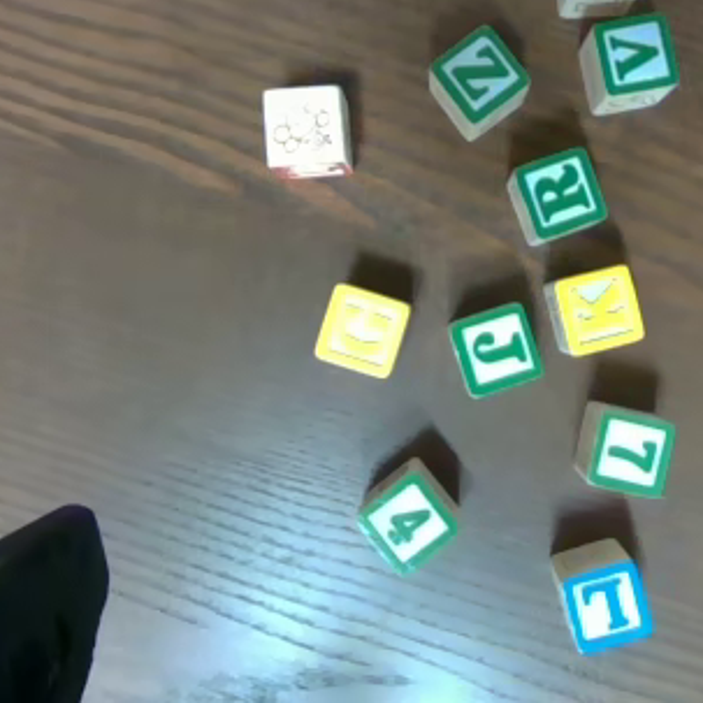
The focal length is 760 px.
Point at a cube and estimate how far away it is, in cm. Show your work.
Pixel: (599, 578)
Opposite edges: (562, 607), (640, 584)
Span in the image = sqrt((640 - 562)^2 + (607 - 584)^2) = 81 px
Real span ≈ 3.1 cm
Depth = focal length * real span / span in the image = 760 * 3.1 / 81 = 29.1 cm
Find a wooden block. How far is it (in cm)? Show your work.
Pixel: (407, 509)
Opposite edges: (380, 482), (435, 551)
Span in the image = sqrt((435 - 380)^2 + (551 - 482)^2) = 88 px
Real span ≈ 3.3 cm
Depth = focal length * real span / span in the image = 760 * 3.3 / 88 = 28.5 cm
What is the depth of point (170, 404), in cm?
31.5
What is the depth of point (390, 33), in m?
0.323
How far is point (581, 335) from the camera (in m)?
0.292
